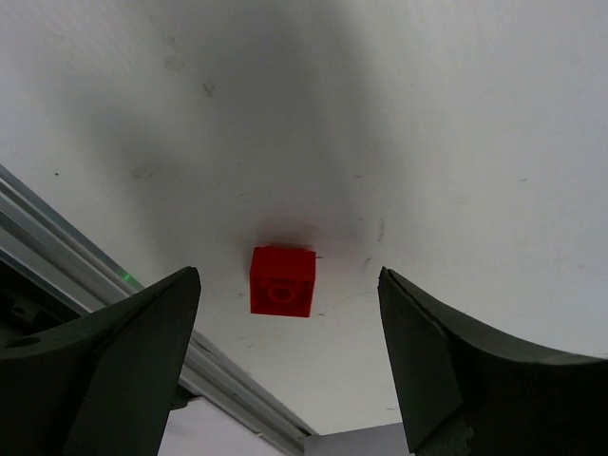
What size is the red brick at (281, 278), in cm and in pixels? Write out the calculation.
True size ≈ 3.7 cm
Edges: (279, 316), (284, 246)
Size in pixels = √((284 - 279)² + (316 - 246)²) = 70 px
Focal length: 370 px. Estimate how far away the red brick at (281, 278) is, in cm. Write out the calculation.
Depth = focal length · true size / size in pixels = 370 · 3.7 / 70 = 19.6 cm
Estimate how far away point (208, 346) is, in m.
0.27
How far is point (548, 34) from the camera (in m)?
0.12
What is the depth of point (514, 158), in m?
0.16
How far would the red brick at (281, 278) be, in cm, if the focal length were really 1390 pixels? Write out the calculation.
Depth = focal length · true size / size in pixels = 1390 · 3.7 / 70 = 73.5 cm
